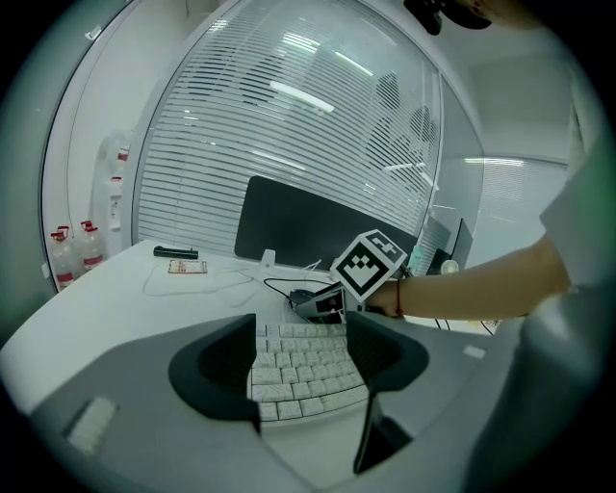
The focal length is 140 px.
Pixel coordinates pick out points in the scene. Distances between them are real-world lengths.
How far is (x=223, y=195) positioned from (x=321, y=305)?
0.40 meters

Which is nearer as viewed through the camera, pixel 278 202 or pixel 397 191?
pixel 278 202

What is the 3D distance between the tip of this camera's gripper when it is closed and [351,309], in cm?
10.3

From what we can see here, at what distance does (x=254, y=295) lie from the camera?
29.5 cm

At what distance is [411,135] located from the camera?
1.774 ft

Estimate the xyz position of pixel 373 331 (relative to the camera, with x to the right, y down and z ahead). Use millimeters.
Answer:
(35, 44, 64)

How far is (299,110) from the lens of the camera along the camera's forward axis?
0.38 meters

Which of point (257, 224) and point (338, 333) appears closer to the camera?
point (338, 333)

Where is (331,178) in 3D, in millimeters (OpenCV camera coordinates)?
(89, -235, 481)

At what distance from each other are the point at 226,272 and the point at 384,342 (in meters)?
0.37

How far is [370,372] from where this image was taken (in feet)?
0.20

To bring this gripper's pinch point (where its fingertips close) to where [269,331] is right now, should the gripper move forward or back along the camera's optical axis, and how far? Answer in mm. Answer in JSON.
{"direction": "forward", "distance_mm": 71}

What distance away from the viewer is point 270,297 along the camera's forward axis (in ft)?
1.01

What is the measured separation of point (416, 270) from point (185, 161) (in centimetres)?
113.2

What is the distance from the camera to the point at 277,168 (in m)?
0.42

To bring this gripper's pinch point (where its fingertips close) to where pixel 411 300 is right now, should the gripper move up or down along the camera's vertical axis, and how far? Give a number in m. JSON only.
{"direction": "down", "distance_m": 0.022}

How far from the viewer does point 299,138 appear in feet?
1.34

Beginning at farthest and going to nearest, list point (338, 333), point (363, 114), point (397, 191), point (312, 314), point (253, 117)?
1. point (397, 191)
2. point (363, 114)
3. point (253, 117)
4. point (312, 314)
5. point (338, 333)

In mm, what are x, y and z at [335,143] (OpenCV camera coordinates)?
(104, -359, 449)

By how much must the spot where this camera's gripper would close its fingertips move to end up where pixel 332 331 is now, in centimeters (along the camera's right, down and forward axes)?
(3.4, 8.6, 10.2)

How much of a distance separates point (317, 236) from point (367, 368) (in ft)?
1.34

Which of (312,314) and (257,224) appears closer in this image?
(312,314)

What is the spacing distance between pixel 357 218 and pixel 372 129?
395 mm

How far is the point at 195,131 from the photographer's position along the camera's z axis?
0.30 meters

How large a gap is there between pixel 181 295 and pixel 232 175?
0.34 metres

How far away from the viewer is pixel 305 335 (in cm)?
19.3

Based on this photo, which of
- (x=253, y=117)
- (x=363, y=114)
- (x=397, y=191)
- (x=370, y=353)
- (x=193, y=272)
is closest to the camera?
(x=370, y=353)
